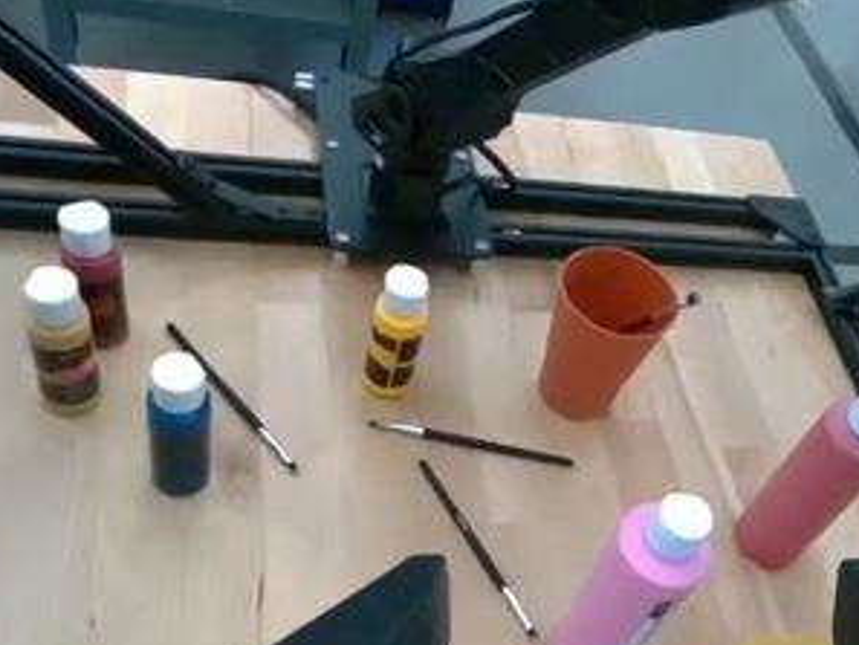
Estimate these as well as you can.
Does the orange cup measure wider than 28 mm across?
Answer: yes
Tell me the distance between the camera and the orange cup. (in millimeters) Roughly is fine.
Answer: Estimated at 651 mm.
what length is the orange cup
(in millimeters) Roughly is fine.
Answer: I'd put the orange cup at 119 mm.
